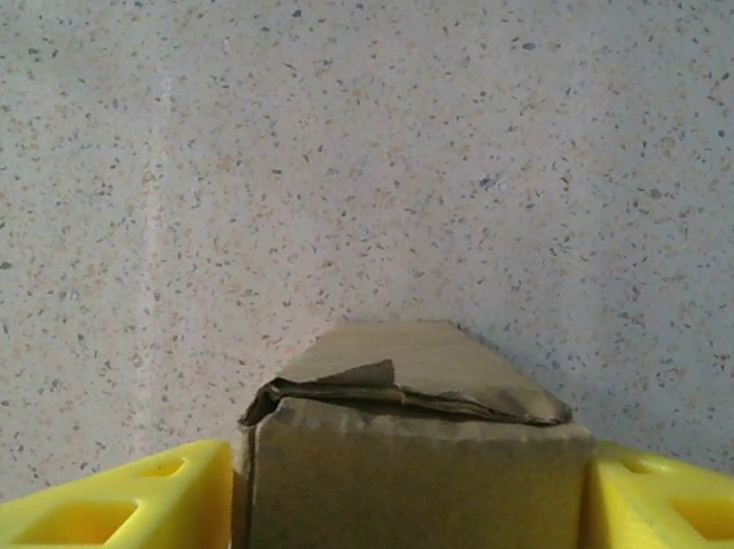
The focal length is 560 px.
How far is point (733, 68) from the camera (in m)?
0.240
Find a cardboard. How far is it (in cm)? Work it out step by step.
Location: (414, 469)
Opposite edges: (245, 459), (587, 459)
Size in the image = 587 − 245 = 342 px
Actual size ≈ 5.0 cm
Depth = focal length × actual size ÷ size in the image = 560 × 5.0 ÷ 342 = 8.2 cm
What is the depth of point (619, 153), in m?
0.241
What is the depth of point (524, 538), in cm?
7.9
